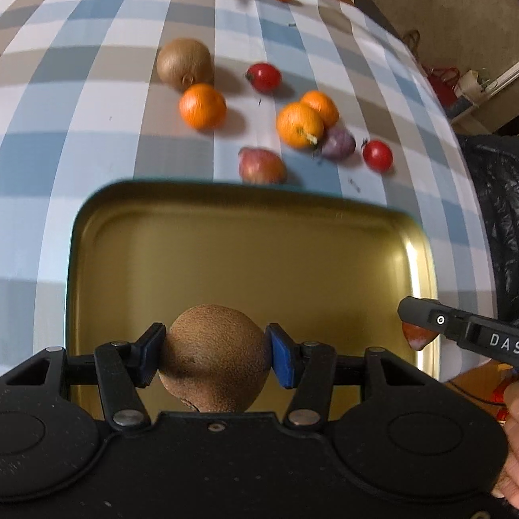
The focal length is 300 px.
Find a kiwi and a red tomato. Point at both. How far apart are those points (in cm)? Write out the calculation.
Kiwi: pixel (216, 355), depth ≈ 11.7 cm
Red tomato: pixel (265, 78), depth ≈ 24.9 cm
Offset across the image ≈ 22.1 cm
Depth offset = 24.9 - 11.7 = 13.2 cm
Distance = sqrt(offset across the image^2 + depth offset^2) = sqrt(22.1^2 + 13.2^2) = 25.7 cm
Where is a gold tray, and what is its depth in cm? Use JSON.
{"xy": [327, 269], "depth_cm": 23.8}
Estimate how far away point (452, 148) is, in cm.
36.9
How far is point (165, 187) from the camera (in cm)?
19.3
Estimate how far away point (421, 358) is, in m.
0.234
